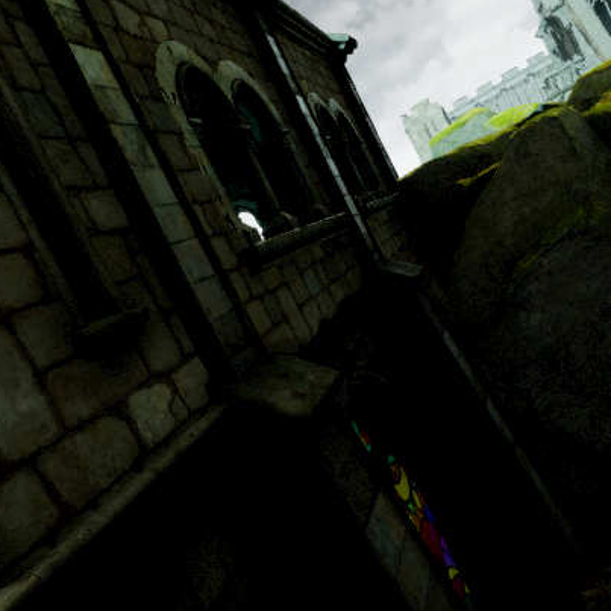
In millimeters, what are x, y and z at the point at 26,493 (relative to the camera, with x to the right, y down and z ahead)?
(-1169, 786, 1988)

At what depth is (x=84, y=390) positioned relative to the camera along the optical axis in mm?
2406

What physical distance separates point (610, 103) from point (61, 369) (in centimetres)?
971

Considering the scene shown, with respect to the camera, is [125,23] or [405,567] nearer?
[405,567]

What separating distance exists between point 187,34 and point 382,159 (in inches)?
230

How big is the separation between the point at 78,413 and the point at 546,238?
7.21 metres

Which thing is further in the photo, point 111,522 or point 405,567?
point 405,567

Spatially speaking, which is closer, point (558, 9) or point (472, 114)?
point (472, 114)

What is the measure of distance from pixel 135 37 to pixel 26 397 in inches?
122

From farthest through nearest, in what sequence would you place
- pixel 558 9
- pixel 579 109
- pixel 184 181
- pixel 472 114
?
pixel 558 9 → pixel 472 114 → pixel 579 109 → pixel 184 181

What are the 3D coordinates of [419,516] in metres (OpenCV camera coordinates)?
(1.56, 2.90, 6.81)

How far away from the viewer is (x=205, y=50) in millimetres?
4892

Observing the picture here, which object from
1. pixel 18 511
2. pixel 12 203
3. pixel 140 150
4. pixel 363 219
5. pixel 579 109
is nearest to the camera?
pixel 18 511

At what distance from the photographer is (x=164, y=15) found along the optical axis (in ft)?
14.5

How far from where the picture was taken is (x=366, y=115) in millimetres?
10107

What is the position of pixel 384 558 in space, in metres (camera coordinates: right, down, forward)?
(0.52, 1.69, 3.30)

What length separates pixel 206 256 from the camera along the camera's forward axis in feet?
11.8

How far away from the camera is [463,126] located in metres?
15.5

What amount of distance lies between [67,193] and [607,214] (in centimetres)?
720

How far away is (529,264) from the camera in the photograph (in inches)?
289

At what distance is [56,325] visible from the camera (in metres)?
2.41

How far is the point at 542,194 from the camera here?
7730 mm

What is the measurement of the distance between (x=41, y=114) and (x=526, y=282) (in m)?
6.67
